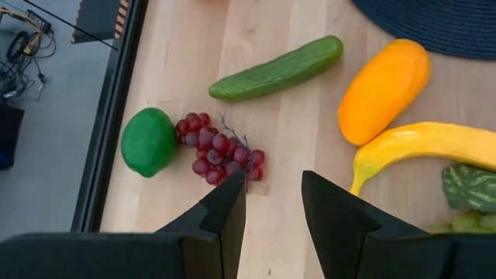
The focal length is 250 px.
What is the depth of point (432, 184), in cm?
24.0
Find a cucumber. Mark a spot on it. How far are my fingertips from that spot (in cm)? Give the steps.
Where the fingertips would meet: pixel (273, 185), depth ≈ 11.0 cm
Cucumber: pixel (295, 67), depth ≈ 27.8 cm
Ahead = object depth - fingertip depth = 27.8 - 11.0 = 16.8 cm
Right of the fingertips ≈ 4.0 cm
Down from the fingertips ≈ -10.2 cm
Distance = √(ahead² + right² + down²) = √(16.8² + 4.0² + (-10.2)²) = 20.1 cm
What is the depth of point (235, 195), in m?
0.08
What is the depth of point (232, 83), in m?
0.30
